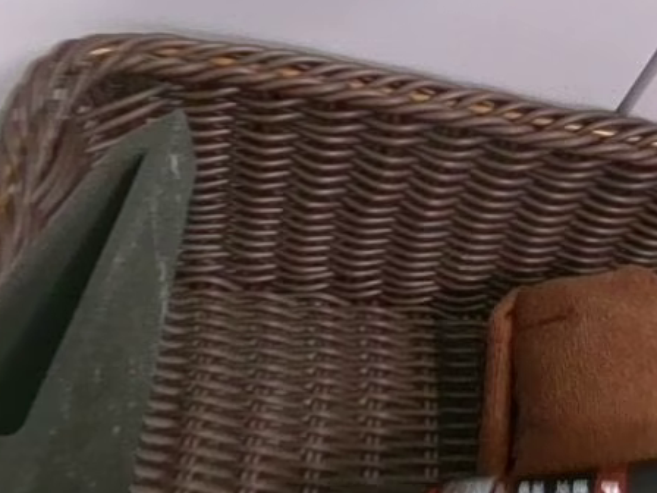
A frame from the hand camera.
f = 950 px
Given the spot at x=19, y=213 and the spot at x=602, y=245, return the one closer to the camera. the spot at x=19, y=213
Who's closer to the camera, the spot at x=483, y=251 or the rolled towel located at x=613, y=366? the rolled towel located at x=613, y=366
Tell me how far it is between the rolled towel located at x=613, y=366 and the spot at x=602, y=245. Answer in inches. 2.3in
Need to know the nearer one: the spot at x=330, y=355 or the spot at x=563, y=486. the spot at x=563, y=486
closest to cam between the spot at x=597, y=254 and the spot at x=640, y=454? the spot at x=640, y=454
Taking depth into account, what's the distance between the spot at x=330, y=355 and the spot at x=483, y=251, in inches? 2.6in
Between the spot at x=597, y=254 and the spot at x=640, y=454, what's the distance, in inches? 3.3in
